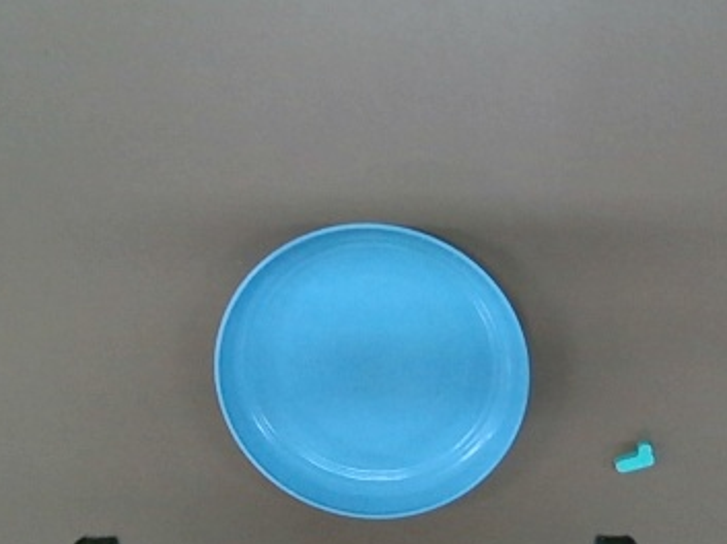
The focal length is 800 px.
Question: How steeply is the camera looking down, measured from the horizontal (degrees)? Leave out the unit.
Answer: 74

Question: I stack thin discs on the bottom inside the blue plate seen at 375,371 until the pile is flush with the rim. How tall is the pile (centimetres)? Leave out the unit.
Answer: 2.1

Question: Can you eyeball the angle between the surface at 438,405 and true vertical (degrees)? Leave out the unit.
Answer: 87

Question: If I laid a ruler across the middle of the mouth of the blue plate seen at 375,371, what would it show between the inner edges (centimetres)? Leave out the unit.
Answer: 18.6

